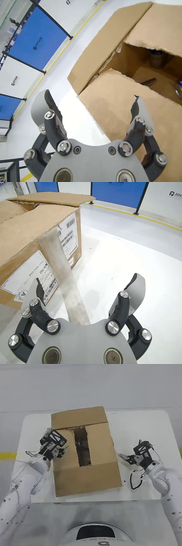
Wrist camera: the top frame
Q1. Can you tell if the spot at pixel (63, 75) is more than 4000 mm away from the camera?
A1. No.

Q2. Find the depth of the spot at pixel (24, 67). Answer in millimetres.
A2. The depth is 2459 mm.

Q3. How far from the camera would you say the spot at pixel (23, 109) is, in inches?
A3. Looks like 115.8 in.

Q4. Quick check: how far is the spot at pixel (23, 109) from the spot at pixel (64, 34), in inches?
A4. Somewhere around 115.1 in.

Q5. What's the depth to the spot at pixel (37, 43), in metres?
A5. Approximately 2.240 m.

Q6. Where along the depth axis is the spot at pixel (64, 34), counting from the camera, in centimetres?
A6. I'd estimate 237.2 cm.

